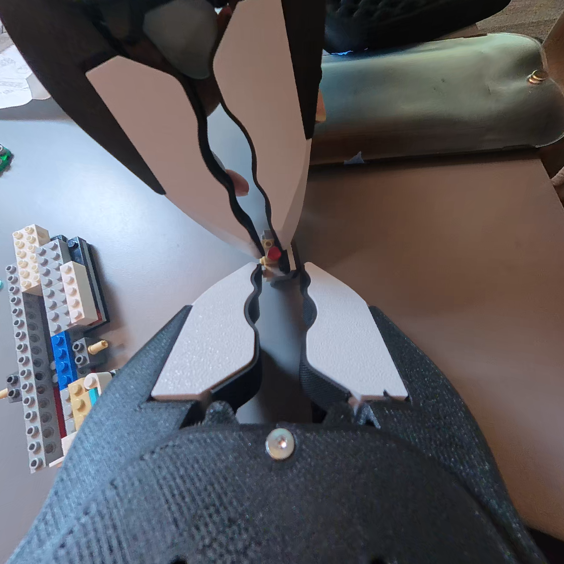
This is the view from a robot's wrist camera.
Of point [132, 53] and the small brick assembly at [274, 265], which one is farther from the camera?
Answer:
The small brick assembly at [274, 265]
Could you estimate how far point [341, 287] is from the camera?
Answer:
~10.6 cm
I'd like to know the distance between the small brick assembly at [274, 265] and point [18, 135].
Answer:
~27.3 cm
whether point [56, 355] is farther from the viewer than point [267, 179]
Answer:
Yes
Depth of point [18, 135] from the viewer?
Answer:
~21.3 cm
